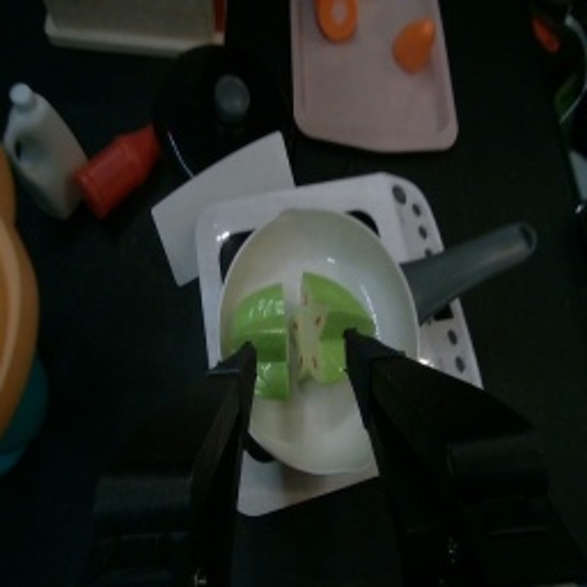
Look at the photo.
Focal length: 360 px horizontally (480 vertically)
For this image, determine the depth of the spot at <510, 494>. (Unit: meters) 0.072
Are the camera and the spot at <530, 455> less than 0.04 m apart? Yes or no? No.
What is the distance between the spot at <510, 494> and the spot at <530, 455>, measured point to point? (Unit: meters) 0.007
